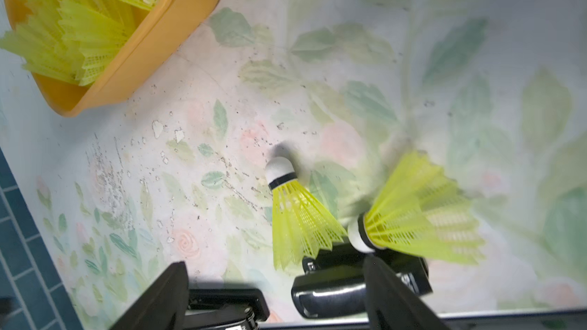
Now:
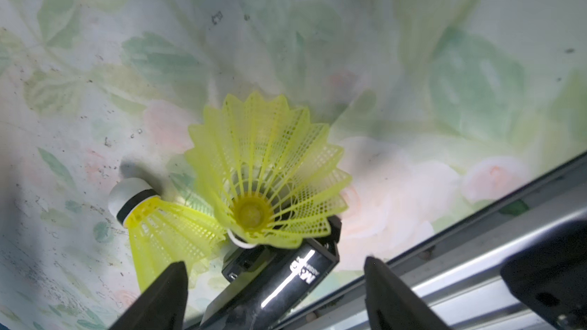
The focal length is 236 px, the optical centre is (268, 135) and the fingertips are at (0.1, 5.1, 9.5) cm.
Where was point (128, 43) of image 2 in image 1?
[353, 82]
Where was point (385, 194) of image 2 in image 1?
[474, 264]
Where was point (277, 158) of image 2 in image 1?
[416, 202]
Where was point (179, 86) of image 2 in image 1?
[370, 124]
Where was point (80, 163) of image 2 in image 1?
[243, 126]
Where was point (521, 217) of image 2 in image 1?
out of view
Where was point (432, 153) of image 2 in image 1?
[526, 254]
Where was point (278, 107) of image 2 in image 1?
[434, 172]
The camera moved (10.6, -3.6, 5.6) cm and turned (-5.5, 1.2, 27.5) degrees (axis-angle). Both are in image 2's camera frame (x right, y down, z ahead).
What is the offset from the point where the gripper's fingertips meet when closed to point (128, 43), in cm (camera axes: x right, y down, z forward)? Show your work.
In image 1: (353, 82)
Lens distortion: small
Corrected for the turn = (353, 82) rotated by (5.5, -1.2, -27.5) degrees = (310, 25)
Parallax in x = 310 - 128 = 182 px
Pixels from centre = 310 - 268 = 42 px
Depth = (focal length · move right - pixels from centre · move ahead) / parallax = (236 · 10.6 - 42 · 5.6) / 182 = (2501.6 - 235.2) / 182 = 2266.4 / 182 = 12.5 cm
Right of the camera ≈ -7.5 cm
Down from the camera ≈ -4.5 cm
From the fingertips = (right, down, depth) - fingertips = (-7.5, -4.5, 12.5) - (0.1, 5.1, 9.5) = (-7.6, -9.6, 3.0) cm
Between the fingers? no
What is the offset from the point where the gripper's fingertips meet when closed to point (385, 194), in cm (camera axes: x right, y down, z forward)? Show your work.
In image 1: (474, 264)
Lens distortion: small
Corrected for the turn = (474, 264) rotated by (5.5, -1.2, -27.5) degrees = (490, 133)
Parallax in x = 490 - 385 = 105 px
Pixels from centre = 490 - 268 = 222 px
Depth = (focal length · move right - pixels from centre · move ahead) / parallax = (236 · 10.6 - 222 · 5.6) / 105 = (2501.6 - 1243.2) / 105 = 1258.4 / 105 = 12.0 cm
Right of the camera ≈ 5.9 cm
Down from the camera ≈ 2.8 cm
From the fingertips = (right, down, depth) - fingertips = (5.9, 2.8, 12.0) - (0.1, 5.1, 9.5) = (5.8, -2.3, 2.5) cm
Between the fingers? no
